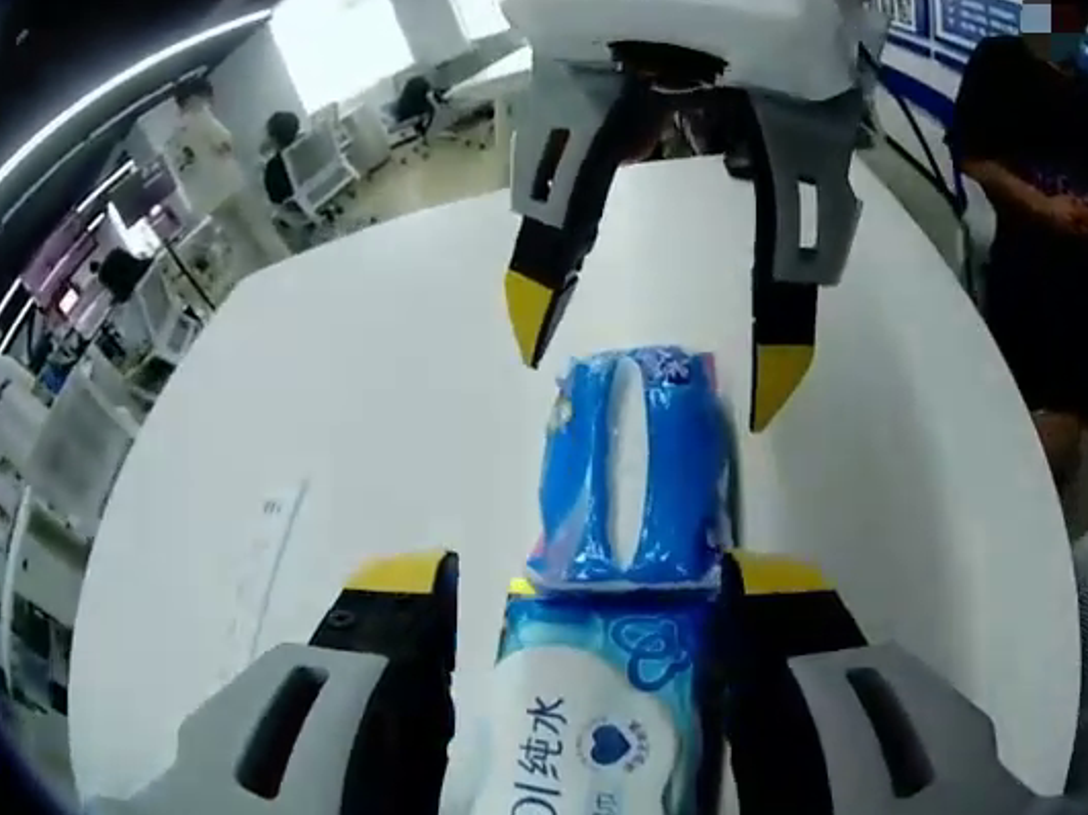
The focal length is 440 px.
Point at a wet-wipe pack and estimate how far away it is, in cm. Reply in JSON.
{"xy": [634, 469], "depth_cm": 18.3}
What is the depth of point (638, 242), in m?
0.398
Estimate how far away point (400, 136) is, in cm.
377.1
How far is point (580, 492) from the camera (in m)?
0.183
